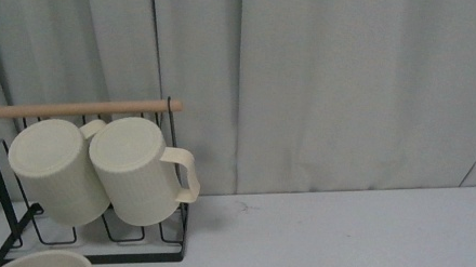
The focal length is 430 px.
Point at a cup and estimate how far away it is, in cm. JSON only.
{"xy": [133, 161], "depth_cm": 41.2}
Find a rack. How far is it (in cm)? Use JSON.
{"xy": [135, 245], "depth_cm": 52.6}
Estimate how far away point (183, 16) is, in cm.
47.5
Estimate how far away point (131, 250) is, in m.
0.522
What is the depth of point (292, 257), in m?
0.513
